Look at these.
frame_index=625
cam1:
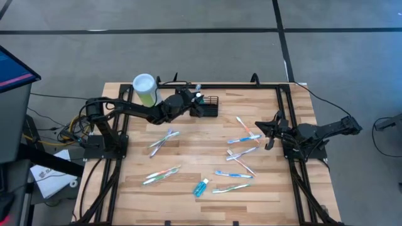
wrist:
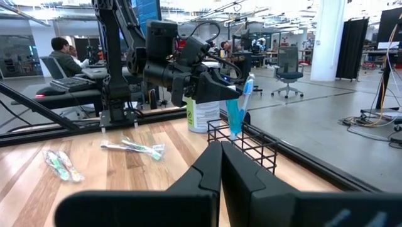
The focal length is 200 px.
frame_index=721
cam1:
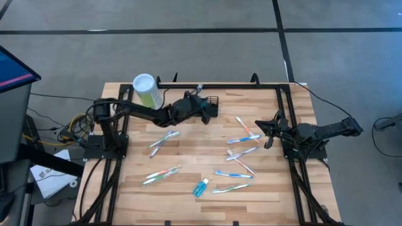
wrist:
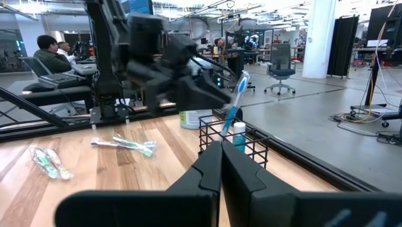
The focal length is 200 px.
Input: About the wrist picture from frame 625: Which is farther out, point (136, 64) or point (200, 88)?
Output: point (136, 64)
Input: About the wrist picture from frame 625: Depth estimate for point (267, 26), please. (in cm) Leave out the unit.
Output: 529.0
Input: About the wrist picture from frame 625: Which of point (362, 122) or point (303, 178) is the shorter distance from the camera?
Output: point (303, 178)
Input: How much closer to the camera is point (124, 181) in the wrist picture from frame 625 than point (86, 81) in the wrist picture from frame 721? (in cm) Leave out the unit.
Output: 64.8
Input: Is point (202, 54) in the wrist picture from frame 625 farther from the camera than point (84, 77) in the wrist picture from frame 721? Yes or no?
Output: no
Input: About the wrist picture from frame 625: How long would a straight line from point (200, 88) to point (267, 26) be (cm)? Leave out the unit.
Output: 565.6
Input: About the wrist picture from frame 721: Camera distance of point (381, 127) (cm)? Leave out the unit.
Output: 261.6
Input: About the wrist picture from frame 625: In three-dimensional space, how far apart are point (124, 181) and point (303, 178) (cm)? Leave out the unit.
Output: 36.2
